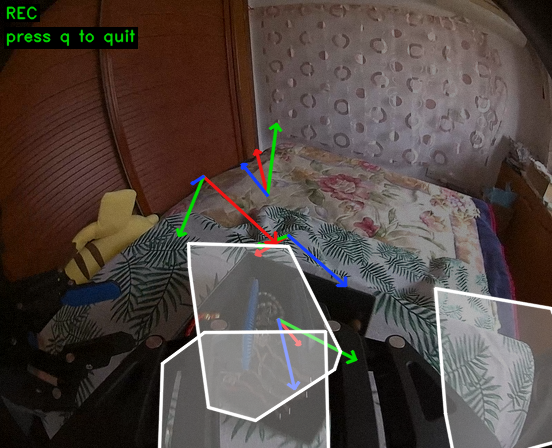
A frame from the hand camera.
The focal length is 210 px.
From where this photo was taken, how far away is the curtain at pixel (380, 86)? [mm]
1282 millimeters
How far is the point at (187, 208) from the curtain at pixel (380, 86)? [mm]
1709 millimeters
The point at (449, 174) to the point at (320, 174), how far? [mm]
1345 millimeters
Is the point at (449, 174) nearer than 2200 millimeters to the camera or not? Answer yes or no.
Yes
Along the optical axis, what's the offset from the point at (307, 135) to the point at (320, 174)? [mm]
-828 millimeters
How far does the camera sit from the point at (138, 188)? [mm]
739 millimeters
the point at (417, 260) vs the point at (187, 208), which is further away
The point at (187, 208)
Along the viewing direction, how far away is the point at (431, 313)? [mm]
184 millimeters
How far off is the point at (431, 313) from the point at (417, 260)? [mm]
487 millimeters
